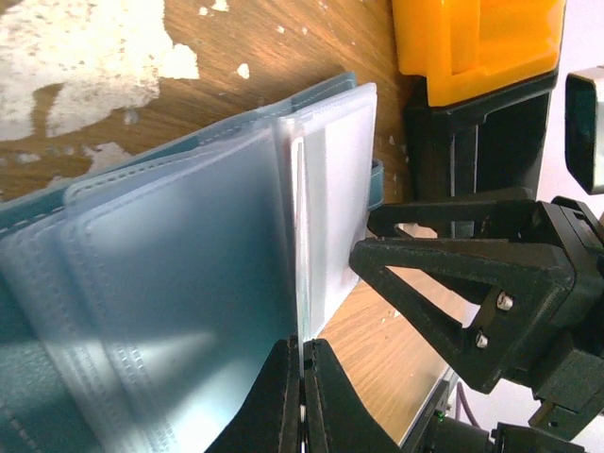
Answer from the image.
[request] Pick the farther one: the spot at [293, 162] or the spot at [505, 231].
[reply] The spot at [505, 231]
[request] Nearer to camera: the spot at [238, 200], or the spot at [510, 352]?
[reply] The spot at [238, 200]
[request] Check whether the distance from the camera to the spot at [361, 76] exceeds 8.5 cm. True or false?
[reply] True
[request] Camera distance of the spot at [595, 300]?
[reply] 12.2 cm
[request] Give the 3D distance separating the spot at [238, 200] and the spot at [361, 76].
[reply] 11.4 cm
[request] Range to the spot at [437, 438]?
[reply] 40.0 cm
